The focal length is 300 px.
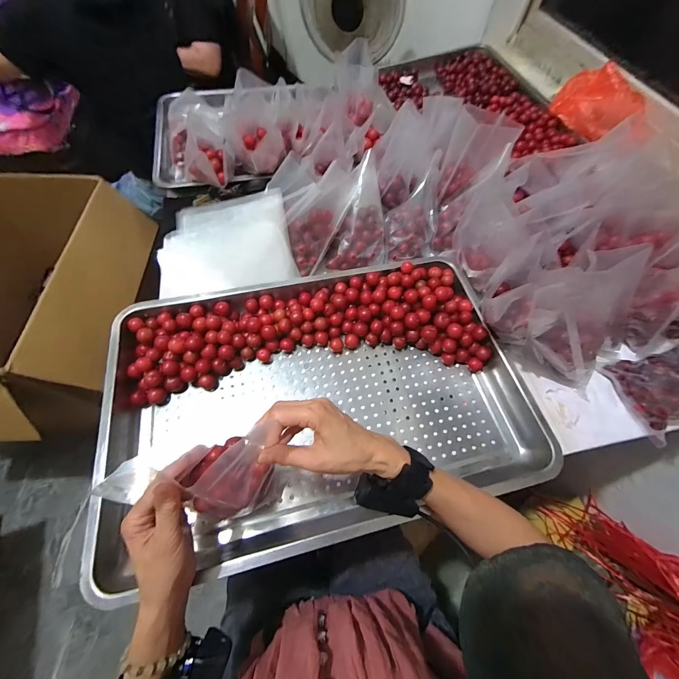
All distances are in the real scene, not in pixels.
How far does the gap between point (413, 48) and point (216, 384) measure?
73.66 inches

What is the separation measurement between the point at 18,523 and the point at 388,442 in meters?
1.536

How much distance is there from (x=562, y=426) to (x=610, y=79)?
2.471 ft

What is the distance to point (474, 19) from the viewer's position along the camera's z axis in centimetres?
133.0

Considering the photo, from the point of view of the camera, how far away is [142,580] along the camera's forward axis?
0.273m

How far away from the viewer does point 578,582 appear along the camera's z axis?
0.280 meters

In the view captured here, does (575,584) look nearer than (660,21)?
Yes

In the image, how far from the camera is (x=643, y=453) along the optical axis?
70.9 cm

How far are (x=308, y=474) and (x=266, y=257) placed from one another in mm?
367

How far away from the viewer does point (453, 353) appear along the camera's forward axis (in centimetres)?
50.8

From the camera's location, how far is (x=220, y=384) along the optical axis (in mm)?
482

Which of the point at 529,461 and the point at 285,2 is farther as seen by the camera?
the point at 285,2

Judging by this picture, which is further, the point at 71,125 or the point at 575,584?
the point at 71,125

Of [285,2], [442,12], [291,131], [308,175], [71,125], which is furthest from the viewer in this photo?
[285,2]

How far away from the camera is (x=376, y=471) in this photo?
311 millimetres

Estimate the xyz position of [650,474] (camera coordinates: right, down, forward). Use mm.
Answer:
(729, 318, 712)

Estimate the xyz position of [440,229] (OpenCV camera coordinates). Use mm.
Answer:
(202, -222, 610)

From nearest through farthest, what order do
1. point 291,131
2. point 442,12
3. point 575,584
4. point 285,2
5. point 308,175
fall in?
point 575,584
point 308,175
point 291,131
point 442,12
point 285,2

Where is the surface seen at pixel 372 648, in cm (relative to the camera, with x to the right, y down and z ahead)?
(2.9, 27.3, 26.9)

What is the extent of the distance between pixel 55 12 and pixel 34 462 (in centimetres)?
144.7

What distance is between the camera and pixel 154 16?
93.6 cm

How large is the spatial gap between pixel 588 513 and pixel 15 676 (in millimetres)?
1820

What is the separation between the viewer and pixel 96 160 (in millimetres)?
1134
